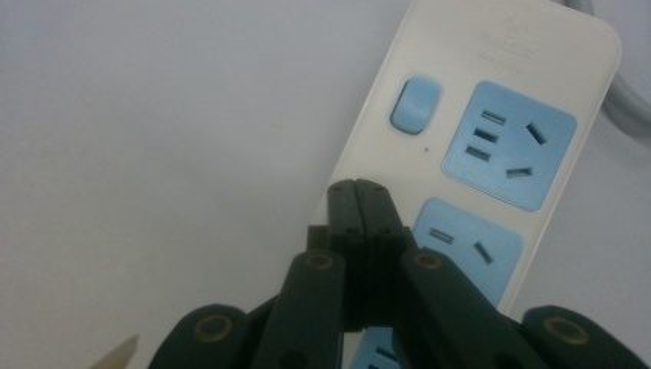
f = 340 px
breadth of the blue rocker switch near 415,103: 1.2 centimetres.
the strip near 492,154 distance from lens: 10.8 centimetres.
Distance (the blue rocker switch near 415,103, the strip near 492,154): 3.0 centimetres.
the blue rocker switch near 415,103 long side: 1.9 centimetres.
